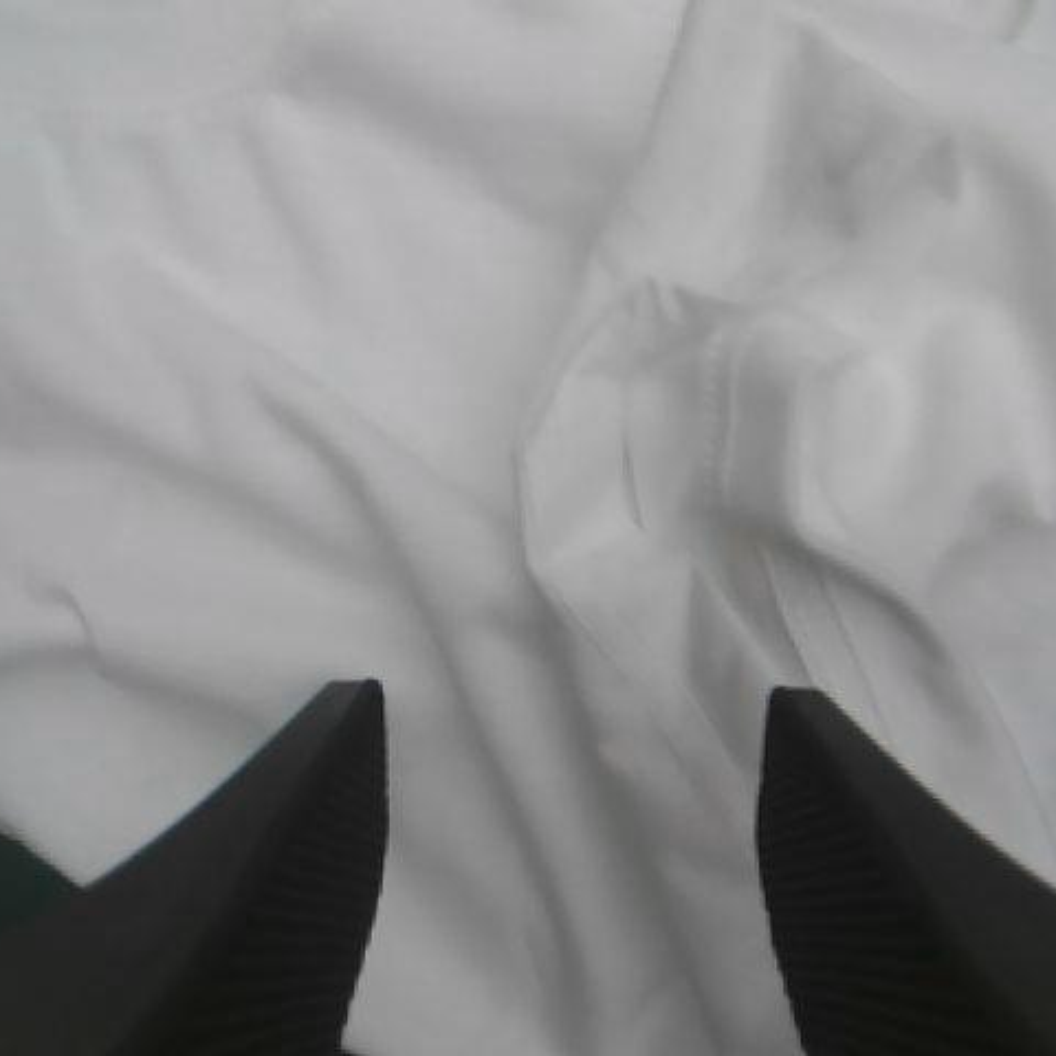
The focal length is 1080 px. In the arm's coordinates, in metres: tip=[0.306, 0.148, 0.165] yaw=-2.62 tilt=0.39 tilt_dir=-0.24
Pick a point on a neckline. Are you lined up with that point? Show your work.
Neckline: at (38, 53)
Going straight down, the gripper lands at: (683, 626)
Offset right in the image ≈ -0.135 m
Offset up in the image ≈ 0.105 m
Image right, in the arm's axes = (cos(yaw), sin(yaw)) = (cos(-2.62), sin(-2.62)) = (-0.867, -0.498)
Image up, in the arm's axes = (-sin(yaw), cos(yaw)) = (0.498, -0.867)
Move = offset right × image right + offset up × image up = -0.135 × (-0.867, -0.498) + 0.105 × (0.498, -0.867) = (0.169, -0.024) m
Target = tip + move = (0.306, 0.148) + (0.169, -0.024) = (0.475, 0.124) m
Length of the move = √(0.169² + (-0.024)²) = 0.171 m
Lined up (within 0.02 m)? 0.171 ≥ 0.02, so no
